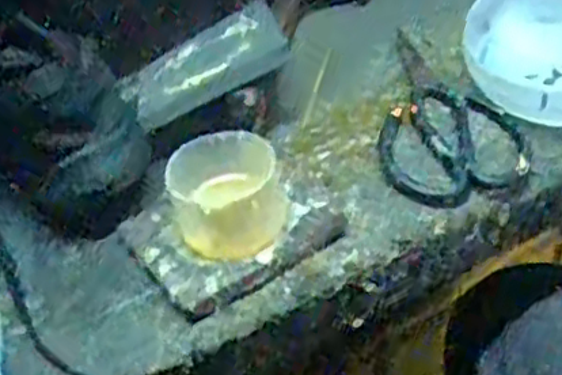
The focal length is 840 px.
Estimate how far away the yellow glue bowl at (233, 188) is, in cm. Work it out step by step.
Opposite edges: (226, 130), (226, 261)
True size ≈ 8.3 cm
Size in pixels = 261 − 130 = 131 px
Distance from the camera = focal length × true size / size in pixels = 840 × 8.3 / 131 = 53.2 cm
